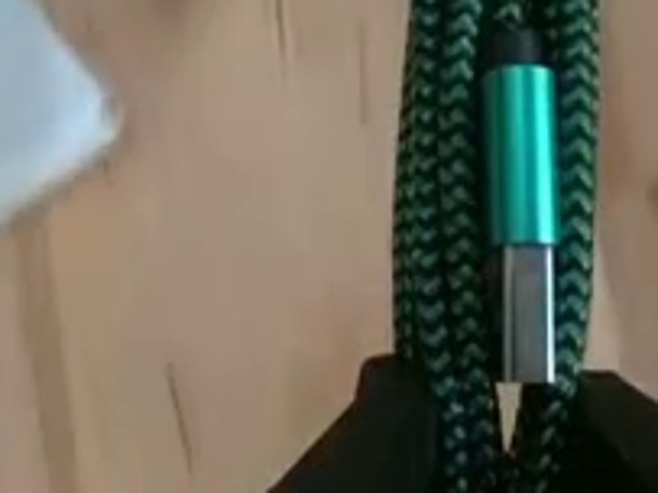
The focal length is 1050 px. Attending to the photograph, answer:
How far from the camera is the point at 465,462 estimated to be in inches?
3.71

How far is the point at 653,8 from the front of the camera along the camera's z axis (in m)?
0.174

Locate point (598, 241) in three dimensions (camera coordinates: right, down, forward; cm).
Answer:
(4.4, -0.1, 17.0)

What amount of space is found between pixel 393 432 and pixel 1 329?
10.4 centimetres

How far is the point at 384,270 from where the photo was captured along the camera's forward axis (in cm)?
17.1

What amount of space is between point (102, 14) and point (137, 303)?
49 mm

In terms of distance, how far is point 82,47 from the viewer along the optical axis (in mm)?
178

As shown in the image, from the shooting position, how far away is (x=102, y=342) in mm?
172

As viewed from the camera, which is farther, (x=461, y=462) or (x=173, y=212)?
(x=173, y=212)

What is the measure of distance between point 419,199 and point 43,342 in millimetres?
95

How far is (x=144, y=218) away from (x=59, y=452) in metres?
0.039

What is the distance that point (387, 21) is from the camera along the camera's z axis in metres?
0.176

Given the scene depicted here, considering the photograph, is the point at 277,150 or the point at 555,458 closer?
the point at 555,458

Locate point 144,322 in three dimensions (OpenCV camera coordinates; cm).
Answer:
(-2.9, 1.2, 17.2)

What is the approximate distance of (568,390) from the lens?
93 mm

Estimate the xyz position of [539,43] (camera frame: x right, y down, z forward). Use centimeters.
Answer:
(1.9, -1.8, 9.3)

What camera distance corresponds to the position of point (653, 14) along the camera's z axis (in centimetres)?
17.4

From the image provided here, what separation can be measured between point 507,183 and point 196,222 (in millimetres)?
90

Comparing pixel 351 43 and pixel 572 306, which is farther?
pixel 351 43

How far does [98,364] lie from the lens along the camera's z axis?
0.564ft
